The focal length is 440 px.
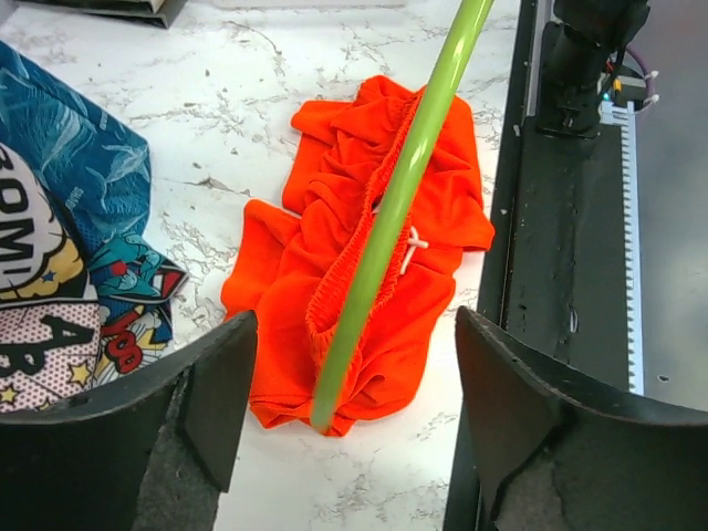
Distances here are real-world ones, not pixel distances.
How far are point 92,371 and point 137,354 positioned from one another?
4.9cm

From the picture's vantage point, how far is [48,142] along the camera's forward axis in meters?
0.382

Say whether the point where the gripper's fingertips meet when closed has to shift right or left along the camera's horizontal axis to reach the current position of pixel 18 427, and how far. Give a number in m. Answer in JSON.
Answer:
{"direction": "left", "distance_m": 0.039}

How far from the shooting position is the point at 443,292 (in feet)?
1.264

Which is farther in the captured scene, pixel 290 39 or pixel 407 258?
pixel 290 39

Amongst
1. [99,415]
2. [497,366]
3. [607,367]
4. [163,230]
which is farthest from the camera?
[163,230]

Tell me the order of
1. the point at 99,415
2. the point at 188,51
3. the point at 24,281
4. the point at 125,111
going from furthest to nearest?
the point at 188,51 → the point at 125,111 → the point at 24,281 → the point at 99,415

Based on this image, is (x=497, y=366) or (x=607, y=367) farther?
(x=607, y=367)

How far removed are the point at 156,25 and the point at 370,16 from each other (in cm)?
30.0

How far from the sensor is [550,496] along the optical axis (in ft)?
0.248

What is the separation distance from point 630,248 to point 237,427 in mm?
453

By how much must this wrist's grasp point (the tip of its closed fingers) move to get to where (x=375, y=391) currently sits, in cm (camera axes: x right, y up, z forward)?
(1.4, -8.0, 19.7)

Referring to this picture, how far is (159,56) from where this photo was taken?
0.574 metres

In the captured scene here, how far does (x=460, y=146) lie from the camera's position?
0.454m

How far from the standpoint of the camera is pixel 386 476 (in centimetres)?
35.9

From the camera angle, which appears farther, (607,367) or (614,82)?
(614,82)

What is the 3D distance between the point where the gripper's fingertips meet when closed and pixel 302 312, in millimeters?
238

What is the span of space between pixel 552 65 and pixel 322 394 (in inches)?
20.06

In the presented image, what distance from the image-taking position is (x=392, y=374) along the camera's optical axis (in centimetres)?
35.0

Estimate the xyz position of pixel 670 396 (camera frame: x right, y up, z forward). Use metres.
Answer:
(0.276, -0.115, 0.381)

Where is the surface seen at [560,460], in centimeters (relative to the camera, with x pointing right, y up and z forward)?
(3.3, -3.2, 7.1)

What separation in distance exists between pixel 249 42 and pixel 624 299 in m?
0.555

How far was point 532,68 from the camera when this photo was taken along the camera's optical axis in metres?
0.563

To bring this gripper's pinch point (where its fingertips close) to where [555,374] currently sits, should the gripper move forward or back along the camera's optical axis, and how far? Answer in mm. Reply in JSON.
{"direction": "back", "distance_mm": 60}

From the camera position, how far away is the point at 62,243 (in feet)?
1.058

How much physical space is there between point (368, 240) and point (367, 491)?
0.866 ft

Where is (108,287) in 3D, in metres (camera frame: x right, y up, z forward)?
(-0.223, -0.018, 0.381)
